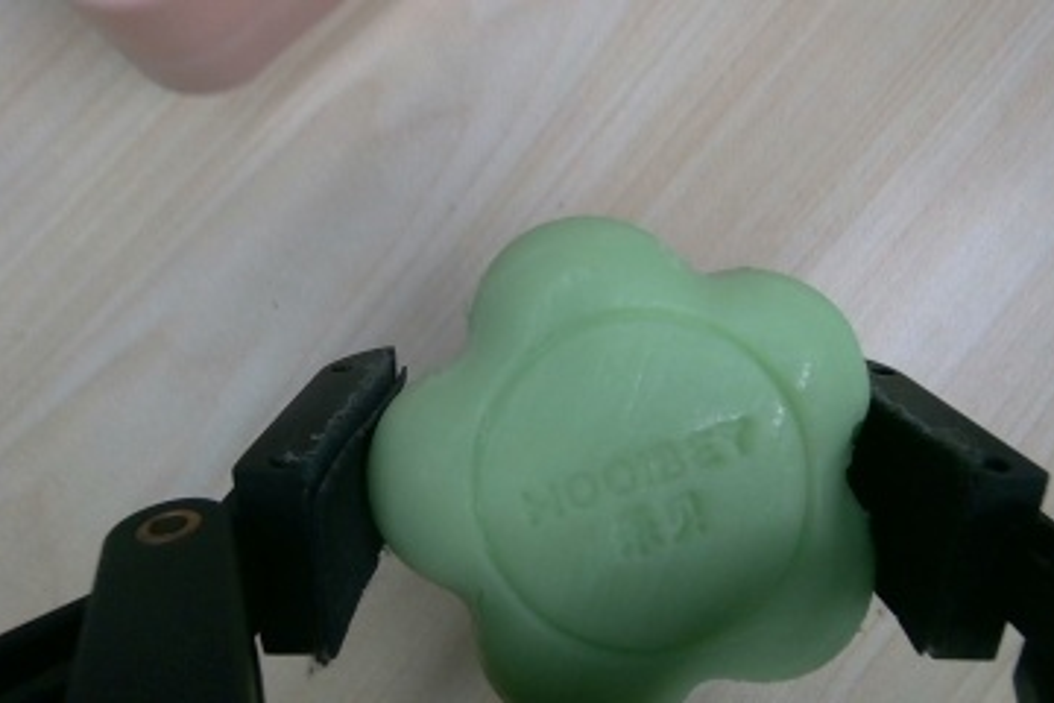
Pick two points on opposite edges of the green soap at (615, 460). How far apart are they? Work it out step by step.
True size ≈ 5.7 cm
Endpoints: (372, 465), (847, 456)
Size in the image = √((847 − 372)² + (465 − 456)²) = 475 px
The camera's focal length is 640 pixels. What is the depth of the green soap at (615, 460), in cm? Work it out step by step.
Depth = focal length × true size / size in the image = 640 × 5.7 / 475 = 7.7 cm
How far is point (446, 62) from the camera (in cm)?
15.2
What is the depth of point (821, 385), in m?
0.075
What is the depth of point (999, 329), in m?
0.152
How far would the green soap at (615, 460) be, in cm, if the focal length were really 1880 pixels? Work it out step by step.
Depth = focal length × true size / size in the image = 1880 × 5.7 / 475 = 22.6 cm
